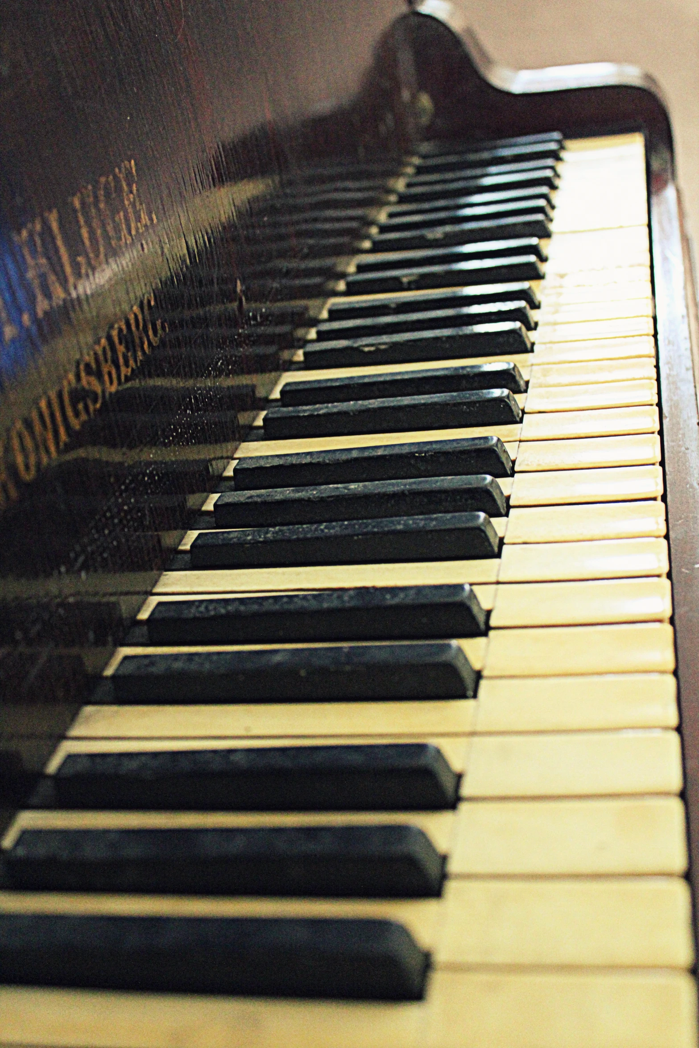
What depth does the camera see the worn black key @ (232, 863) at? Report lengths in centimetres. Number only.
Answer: 39.2
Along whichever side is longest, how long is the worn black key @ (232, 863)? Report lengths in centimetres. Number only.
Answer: 9.2
